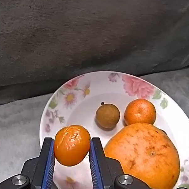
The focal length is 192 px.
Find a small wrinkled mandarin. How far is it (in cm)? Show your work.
Position in the image: (71, 145)
Edge pixels: (72, 125), (72, 166)
Size in pixels = 166 - 125 = 41 px
Physical size: about 2.6 cm
Distance = focal length * physical size / size in pixels = 192 * 2.6 / 41 = 12.2 cm
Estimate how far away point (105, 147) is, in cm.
15.4
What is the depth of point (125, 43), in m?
0.23
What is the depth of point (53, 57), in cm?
19.1
